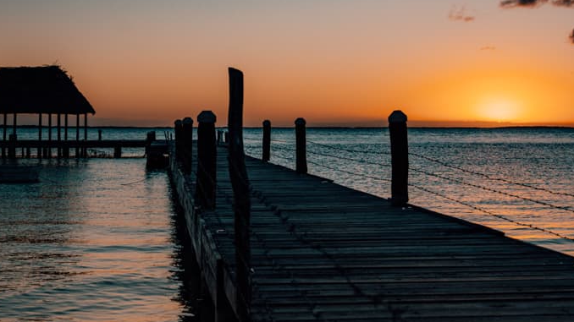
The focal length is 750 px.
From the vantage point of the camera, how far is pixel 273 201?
1165 cm

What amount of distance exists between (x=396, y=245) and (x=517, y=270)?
1.55 metres

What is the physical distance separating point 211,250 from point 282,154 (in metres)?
59.6

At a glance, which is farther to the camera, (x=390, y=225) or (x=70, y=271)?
(x=70, y=271)

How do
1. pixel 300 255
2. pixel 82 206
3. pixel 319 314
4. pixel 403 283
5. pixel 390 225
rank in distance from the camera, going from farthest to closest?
pixel 82 206 > pixel 390 225 > pixel 300 255 > pixel 403 283 > pixel 319 314

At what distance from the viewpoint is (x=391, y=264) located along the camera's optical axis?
6.59 m

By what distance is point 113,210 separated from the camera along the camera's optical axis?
22004 mm

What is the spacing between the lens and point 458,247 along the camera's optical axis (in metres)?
7.52

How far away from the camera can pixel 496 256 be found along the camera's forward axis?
7.02m

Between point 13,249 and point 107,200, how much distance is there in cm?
966

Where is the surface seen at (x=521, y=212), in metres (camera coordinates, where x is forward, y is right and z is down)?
(21.54, 6.78, 1.49)

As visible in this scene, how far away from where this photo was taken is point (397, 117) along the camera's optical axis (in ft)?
34.9

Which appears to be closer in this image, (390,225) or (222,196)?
(390,225)

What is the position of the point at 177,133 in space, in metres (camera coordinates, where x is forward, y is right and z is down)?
(21.51, -3.15, -0.80)

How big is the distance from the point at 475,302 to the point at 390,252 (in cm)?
210

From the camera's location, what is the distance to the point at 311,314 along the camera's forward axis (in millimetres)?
4793

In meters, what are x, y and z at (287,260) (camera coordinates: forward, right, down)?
(6.69, 0.00, 0.90)

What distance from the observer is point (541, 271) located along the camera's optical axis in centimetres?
627

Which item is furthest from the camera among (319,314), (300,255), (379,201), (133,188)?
(133,188)

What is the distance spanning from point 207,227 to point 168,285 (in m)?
3.85

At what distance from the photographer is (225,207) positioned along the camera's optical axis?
10.7 meters

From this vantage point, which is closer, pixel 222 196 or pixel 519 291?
pixel 519 291

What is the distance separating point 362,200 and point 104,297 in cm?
423
